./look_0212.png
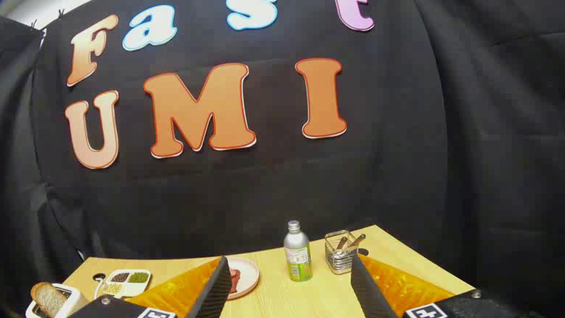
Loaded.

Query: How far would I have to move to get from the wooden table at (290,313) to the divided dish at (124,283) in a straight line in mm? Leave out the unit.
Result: 463
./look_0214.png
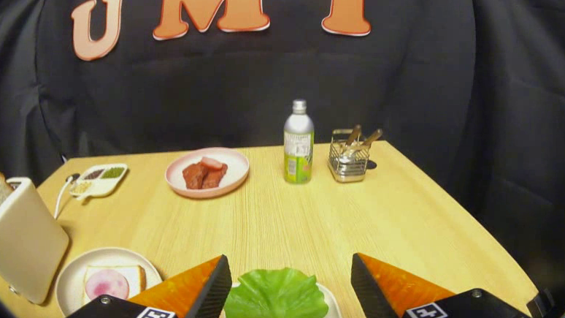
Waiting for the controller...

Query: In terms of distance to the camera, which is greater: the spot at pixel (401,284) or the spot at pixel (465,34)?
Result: spot at pixel (465,34)
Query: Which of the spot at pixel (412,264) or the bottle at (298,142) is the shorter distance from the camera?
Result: spot at pixel (412,264)
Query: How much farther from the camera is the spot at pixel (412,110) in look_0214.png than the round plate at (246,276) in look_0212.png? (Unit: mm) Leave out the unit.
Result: 129
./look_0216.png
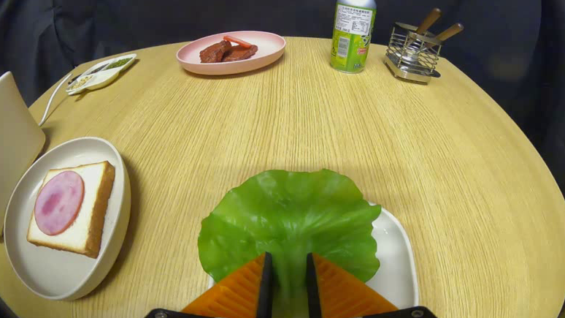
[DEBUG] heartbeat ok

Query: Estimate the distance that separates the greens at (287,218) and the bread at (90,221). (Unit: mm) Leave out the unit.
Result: 162
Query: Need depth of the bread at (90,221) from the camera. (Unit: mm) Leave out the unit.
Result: 143
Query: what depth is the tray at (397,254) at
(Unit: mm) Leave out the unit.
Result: 145
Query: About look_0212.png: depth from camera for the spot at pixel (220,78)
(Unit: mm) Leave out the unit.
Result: 696
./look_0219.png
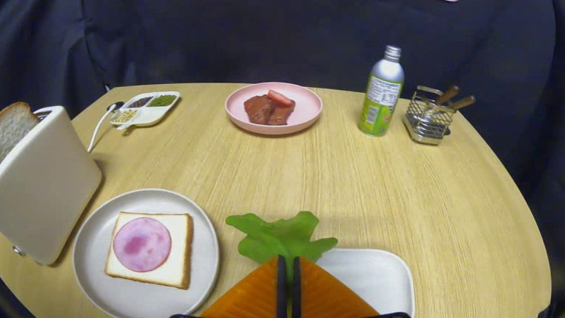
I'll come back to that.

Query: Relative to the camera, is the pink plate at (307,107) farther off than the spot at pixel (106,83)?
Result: no
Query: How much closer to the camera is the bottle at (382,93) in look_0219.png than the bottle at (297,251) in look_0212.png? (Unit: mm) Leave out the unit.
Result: 114
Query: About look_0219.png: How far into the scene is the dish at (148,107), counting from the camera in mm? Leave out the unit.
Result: 486
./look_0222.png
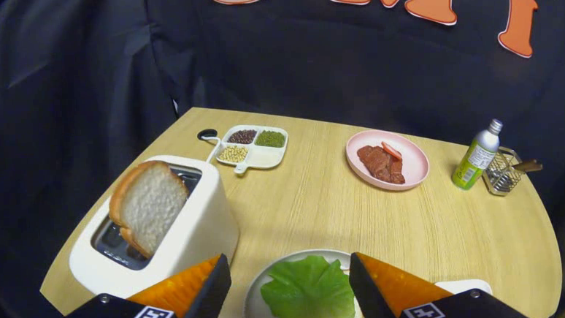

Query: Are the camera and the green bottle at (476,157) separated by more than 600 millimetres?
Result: no
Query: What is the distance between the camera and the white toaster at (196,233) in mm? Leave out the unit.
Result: 198
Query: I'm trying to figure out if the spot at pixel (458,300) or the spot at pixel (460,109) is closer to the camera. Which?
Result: spot at pixel (458,300)
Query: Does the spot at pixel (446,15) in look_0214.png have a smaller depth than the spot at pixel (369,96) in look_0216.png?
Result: no
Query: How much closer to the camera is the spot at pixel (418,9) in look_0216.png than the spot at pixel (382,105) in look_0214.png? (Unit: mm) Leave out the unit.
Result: 279
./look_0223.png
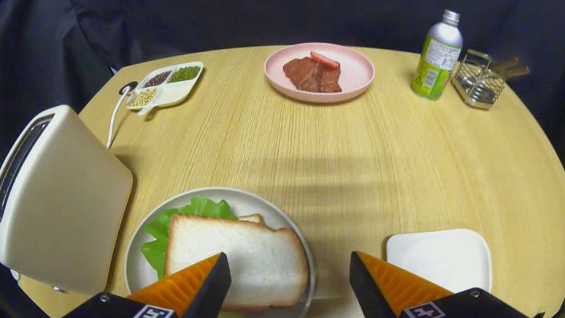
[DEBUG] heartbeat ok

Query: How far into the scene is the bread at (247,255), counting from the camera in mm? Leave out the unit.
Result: 192
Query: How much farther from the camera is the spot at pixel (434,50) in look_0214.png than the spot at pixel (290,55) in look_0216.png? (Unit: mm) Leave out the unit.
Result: 142
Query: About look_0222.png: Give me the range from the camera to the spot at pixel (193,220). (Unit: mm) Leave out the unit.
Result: 199
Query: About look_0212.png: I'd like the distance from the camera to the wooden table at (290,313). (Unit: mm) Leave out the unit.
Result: 418
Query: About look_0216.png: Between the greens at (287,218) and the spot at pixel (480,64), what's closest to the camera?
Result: greens at (287,218)
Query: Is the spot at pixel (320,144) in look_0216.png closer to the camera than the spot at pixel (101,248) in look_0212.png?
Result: yes
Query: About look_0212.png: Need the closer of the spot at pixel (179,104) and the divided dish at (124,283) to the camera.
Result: divided dish at (124,283)
